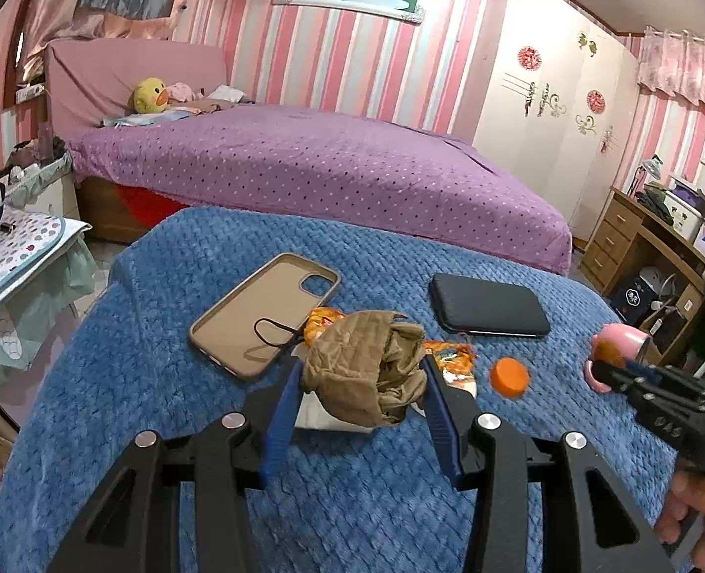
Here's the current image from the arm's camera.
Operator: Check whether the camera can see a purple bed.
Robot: yep
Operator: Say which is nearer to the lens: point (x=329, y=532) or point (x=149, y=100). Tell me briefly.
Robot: Point (x=329, y=532), I think.
